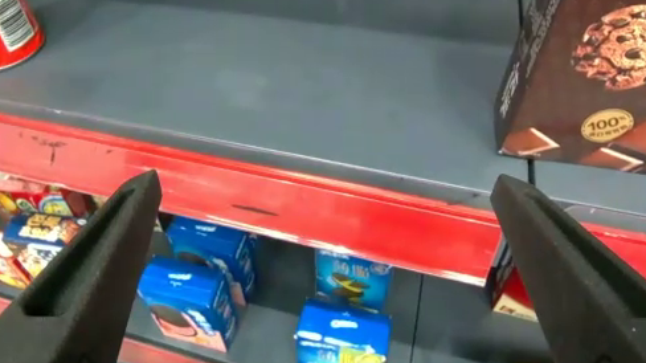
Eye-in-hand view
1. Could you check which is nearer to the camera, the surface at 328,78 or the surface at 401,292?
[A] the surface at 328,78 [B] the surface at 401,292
A
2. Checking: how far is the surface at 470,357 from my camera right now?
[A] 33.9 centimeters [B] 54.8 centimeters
B
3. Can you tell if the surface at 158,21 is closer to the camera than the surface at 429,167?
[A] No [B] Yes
A
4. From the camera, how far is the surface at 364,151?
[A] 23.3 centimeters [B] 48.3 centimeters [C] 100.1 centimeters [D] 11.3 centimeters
A
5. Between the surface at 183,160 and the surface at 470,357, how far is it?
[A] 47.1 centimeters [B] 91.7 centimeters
A
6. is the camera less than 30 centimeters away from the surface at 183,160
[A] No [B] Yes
B
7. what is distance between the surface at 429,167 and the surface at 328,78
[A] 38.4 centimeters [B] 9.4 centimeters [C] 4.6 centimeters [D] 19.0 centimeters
B
